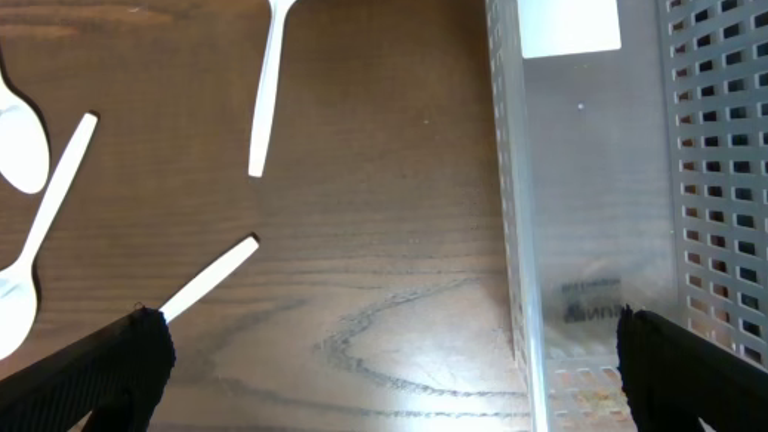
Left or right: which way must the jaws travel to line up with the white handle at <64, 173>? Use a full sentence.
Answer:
The white handle at <64, 173> is positioned to the gripper's left.
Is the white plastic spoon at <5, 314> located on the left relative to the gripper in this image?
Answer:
Yes.
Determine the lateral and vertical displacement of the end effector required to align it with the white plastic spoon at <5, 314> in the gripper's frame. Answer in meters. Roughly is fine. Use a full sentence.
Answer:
To line the gripper up with the white plastic spoon at <5, 314> in its own frame, it should move 0.24 m to the left and 0.14 m down.
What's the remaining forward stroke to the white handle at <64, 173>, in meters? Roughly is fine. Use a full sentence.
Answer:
Along the tool axis, the white handle at <64, 173> sits beyond the tool tip by 0.19 m.
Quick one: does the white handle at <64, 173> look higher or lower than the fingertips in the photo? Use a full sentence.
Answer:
In the photo, the white handle at <64, 173> appears higher than the fingertips.
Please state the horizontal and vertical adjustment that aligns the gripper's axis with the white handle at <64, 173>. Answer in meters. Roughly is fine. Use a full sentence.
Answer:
In gripper coordinates, pointing the fingers straight at the white handle at <64, 173> calls for a shift of 0.20 m to the left and 0.06 m down.
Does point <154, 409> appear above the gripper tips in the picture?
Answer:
No.
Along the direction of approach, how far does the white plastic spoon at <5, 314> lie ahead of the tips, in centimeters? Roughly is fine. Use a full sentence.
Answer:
To be level with the white plastic spoon at <5, 314>, the gripper must still advance 16 cm.
